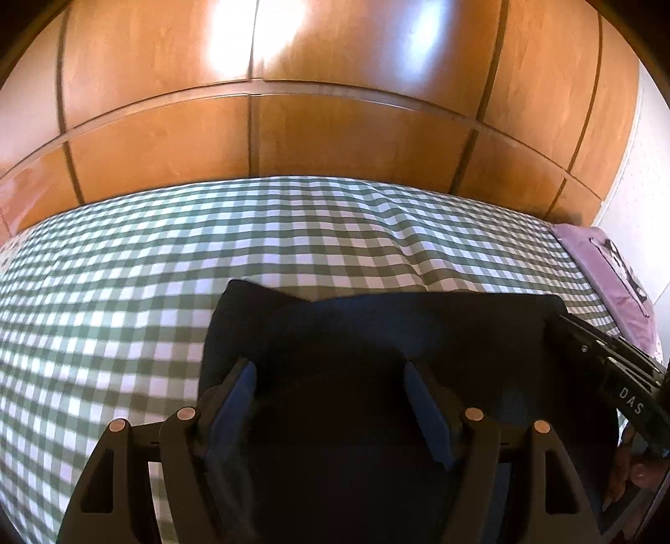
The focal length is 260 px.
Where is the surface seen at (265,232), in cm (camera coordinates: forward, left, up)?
(25.3, 6.7, 6.0)

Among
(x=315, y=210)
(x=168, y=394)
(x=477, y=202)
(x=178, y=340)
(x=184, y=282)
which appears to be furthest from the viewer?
(x=477, y=202)

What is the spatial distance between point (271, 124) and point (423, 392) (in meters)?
0.39

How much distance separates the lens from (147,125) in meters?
0.26

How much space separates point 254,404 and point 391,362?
0.07 metres

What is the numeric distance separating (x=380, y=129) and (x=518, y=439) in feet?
1.39

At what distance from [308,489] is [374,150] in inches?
17.14

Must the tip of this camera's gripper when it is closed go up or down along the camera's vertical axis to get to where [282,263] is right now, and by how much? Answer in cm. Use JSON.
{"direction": "up", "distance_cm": 5.9}

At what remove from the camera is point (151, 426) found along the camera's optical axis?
0.209 feet

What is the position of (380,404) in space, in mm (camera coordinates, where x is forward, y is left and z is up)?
(110, -23, -53)

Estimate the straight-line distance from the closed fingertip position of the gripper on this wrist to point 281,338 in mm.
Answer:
28

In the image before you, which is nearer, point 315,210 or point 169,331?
point 169,331

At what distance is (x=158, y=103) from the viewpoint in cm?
24.1

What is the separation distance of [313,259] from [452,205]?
0.953 feet

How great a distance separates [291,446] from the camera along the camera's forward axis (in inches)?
3.77

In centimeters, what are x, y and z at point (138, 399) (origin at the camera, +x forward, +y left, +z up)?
(12.5, 12.9, -7.3)

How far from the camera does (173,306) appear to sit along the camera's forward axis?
0.591 ft

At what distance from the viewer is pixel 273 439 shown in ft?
0.32

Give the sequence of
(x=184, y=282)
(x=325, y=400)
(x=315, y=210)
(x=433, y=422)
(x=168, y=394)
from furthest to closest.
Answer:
(x=315, y=210)
(x=184, y=282)
(x=168, y=394)
(x=325, y=400)
(x=433, y=422)

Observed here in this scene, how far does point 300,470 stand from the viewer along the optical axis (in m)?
0.09

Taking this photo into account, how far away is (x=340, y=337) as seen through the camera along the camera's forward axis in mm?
133

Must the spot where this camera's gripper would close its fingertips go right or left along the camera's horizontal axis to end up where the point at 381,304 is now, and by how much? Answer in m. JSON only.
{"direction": "right", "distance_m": 0.029}

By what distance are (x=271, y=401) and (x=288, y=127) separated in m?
0.37

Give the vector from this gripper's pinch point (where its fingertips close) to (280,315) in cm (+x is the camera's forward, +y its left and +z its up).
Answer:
(1.4, 2.8, 2.0)

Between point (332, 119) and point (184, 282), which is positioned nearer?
point (184, 282)

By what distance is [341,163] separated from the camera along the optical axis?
15.08 inches

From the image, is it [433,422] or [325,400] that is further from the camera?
[325,400]
